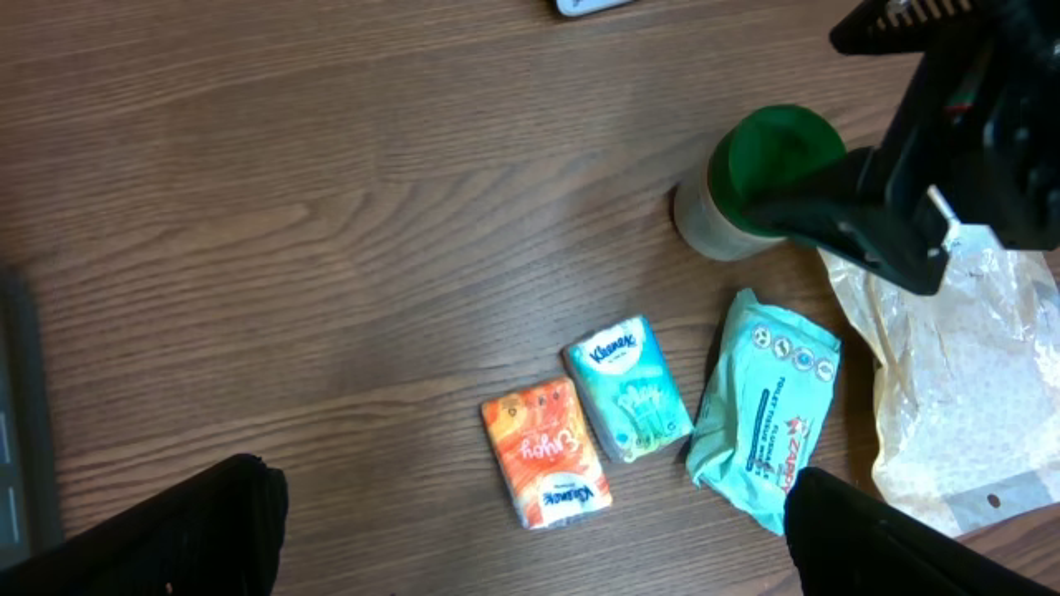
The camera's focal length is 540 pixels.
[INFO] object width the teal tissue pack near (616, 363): 5.0 centimeters
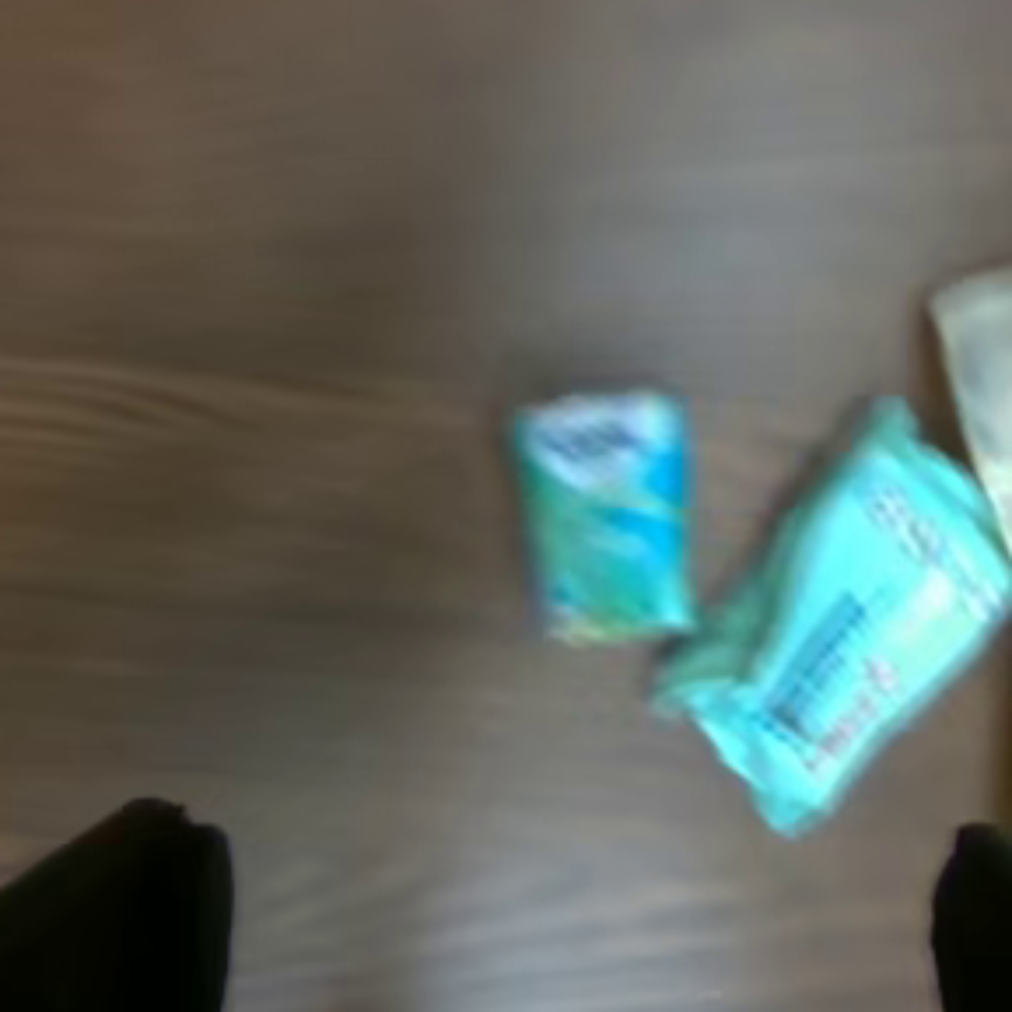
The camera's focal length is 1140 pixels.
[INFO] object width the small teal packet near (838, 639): 7.1 centimeters
